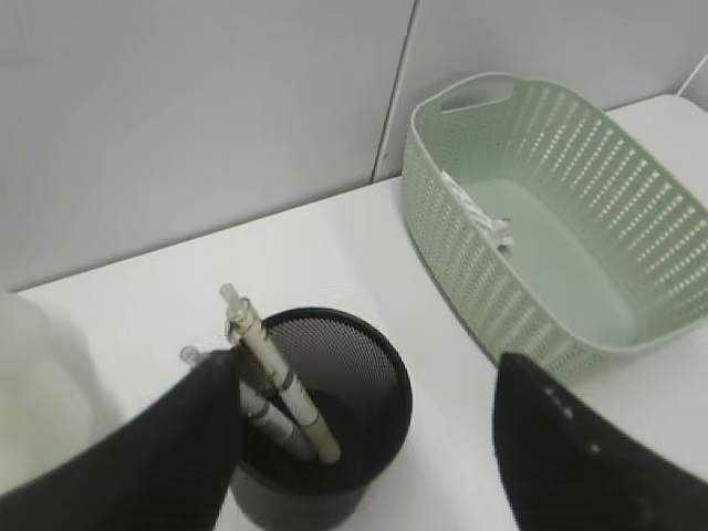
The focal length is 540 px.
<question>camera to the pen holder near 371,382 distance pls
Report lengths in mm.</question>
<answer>The camera is 264 millimeters from the pen holder near 371,382.</answer>
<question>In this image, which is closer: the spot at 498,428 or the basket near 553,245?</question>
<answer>Closer: the spot at 498,428</answer>
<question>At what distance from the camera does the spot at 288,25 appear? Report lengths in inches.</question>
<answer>About 11.9 inches from the camera.</answer>
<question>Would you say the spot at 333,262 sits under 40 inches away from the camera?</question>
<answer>Yes.</answer>
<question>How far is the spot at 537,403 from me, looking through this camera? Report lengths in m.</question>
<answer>0.095 meters or so.</answer>
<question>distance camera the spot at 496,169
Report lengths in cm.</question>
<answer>It's roughly 45.9 centimeters from the lens.</answer>
